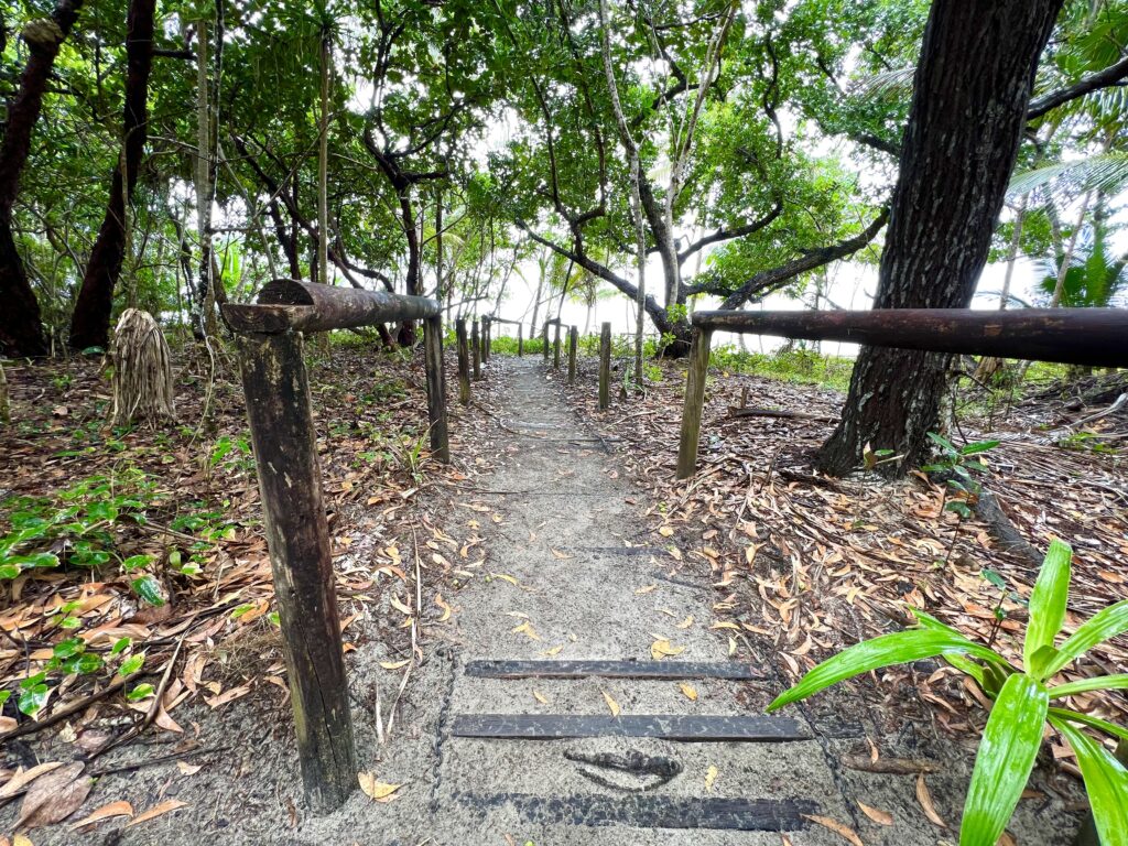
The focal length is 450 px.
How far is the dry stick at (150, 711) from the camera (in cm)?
124.7
